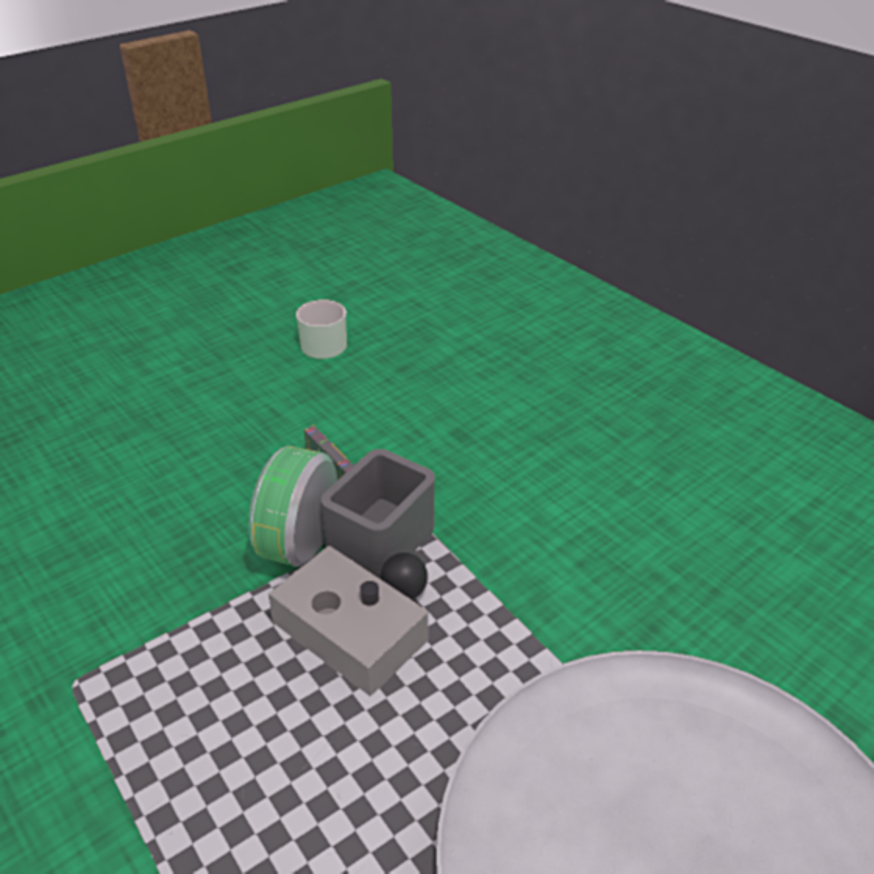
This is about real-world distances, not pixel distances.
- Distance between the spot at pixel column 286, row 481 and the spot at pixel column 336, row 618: 4 inches
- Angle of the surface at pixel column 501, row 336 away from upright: 90 deg
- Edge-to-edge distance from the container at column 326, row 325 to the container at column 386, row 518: 8 inches
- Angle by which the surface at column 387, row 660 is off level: 89 deg
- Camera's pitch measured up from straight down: 50 deg
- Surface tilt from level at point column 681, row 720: 0 deg
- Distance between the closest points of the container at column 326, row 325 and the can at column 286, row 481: 8 inches
